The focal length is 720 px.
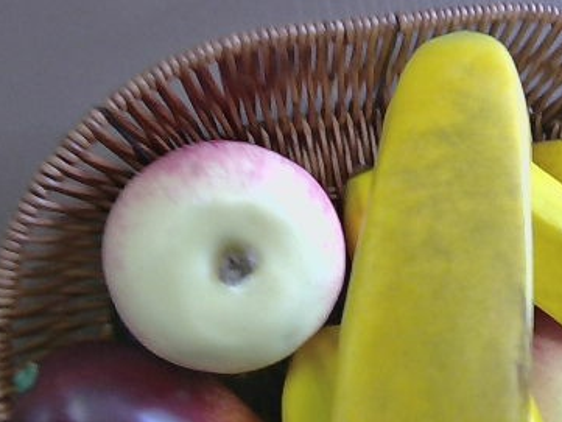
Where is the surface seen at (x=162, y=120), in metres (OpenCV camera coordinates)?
(-0.042, -0.033, 0.264)

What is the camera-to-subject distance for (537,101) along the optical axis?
31.1 cm

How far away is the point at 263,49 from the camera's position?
252 mm

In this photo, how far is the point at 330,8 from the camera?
11.74 inches

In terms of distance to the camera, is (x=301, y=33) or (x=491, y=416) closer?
(x=491, y=416)

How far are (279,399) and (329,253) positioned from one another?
0.246ft

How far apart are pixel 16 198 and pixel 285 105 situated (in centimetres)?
11.0

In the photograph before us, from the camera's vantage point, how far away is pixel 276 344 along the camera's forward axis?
23.7 centimetres

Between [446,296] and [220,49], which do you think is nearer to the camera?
[446,296]

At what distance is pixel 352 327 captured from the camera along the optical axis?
5.24 inches

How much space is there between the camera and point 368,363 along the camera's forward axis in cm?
12.7

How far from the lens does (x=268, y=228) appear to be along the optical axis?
226mm

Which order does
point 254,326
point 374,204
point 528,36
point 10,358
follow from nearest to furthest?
point 374,204 < point 254,326 < point 10,358 < point 528,36

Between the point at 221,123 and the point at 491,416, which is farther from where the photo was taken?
the point at 221,123

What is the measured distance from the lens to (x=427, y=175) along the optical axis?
0.431 ft

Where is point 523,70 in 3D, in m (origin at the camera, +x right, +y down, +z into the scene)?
(0.103, -0.060, 0.297)

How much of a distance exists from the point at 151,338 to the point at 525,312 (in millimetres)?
145

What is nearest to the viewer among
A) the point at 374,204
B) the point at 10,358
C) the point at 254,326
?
the point at 374,204

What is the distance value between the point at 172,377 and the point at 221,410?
0.073 feet

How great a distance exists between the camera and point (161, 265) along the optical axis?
0.227 metres

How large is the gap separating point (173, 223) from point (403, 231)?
0.362ft

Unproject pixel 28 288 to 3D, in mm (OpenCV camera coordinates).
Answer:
(-86, 27, 256)

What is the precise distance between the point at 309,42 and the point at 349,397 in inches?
6.13
